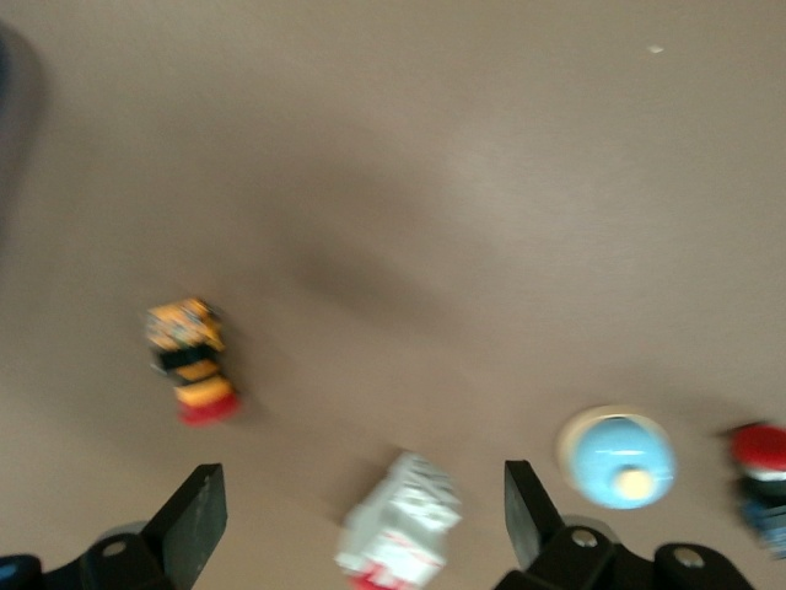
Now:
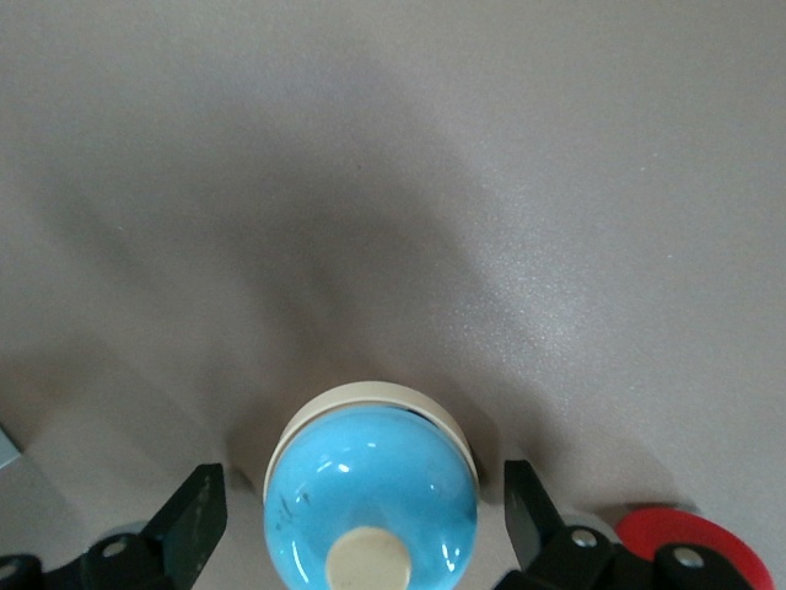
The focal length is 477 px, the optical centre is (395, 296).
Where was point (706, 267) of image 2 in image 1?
[742, 315]
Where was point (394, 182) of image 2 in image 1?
[587, 324]
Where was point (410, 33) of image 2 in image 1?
[578, 263]
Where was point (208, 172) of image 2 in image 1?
[505, 344]
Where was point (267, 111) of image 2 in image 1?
[524, 312]
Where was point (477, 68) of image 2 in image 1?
[611, 267]
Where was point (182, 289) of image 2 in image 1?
[505, 394]
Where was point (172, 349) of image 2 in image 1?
[507, 419]
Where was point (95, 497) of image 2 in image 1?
[487, 488]
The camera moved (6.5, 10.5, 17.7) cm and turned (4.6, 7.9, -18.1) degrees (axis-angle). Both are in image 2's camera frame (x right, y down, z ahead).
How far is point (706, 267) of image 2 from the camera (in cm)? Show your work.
Same point in image 1: (742, 315)
Lens distortion: small
Without the rotation = (742, 315) rotated by (-4.6, -7.9, 18.1) degrees = (629, 440)
Disparity in y = 440 − 267 = 173 px
Pixels from centre = 440 − 296 = 144 px
Depth = (focal length × move down − pixels from centre × move ahead) / disparity = (477 × 10.5 − 144 × 17.7) / 173 = (5008.5 − 2548.8) / 173 = 2459.7 / 173 = 14.2 cm
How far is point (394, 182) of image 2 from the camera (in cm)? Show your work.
Same point in image 1: (587, 324)
Lens distortion: small
Without the rotation = (587, 324) rotated by (-4.6, -7.9, 18.1) degrees = (494, 407)
Disparity in y = 407 − 182 = 225 px
Pixels from centre = 407 − 296 = 111 px
Depth = (focal length × move down − pixels from centre × move ahead) / disparity = (477 × 10.5 − 111 × 17.7) / 225 = (5008.5 − 1964.7) / 225 = 3043.8 / 225 = 13.5 cm
